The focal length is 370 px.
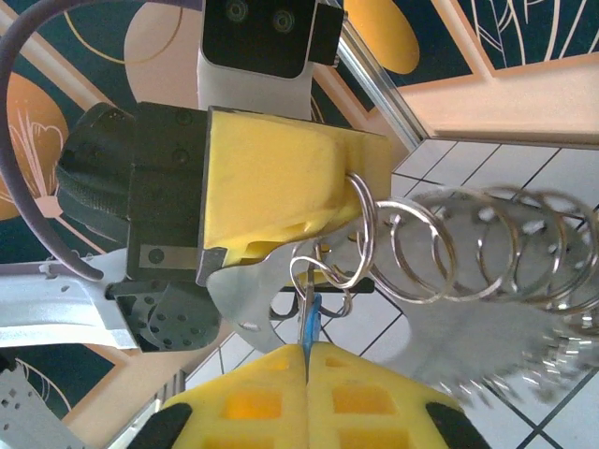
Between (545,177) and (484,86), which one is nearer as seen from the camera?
(545,177)

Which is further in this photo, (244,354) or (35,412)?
(244,354)

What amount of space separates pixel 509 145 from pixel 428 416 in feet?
1.974

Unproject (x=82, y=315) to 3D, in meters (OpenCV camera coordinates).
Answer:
(-0.150, 0.060, 0.253)

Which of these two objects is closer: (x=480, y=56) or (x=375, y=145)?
(x=375, y=145)

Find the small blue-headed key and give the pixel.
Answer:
(309, 323)

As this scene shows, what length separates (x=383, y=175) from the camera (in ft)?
0.292

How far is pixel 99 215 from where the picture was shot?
0.215m

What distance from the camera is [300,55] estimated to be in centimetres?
15.0

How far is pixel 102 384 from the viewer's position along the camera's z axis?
2.517 ft

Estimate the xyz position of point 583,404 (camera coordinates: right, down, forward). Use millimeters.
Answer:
(219, 136, 282)

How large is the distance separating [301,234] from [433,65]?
2.034ft

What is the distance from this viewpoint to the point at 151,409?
767 millimetres

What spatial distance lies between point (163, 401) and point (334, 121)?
0.677m

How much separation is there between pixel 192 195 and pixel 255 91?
0.050m

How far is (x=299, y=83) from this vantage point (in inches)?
6.09

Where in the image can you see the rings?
(372, 220)

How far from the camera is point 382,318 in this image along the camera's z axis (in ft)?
1.624

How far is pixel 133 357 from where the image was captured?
0.771m
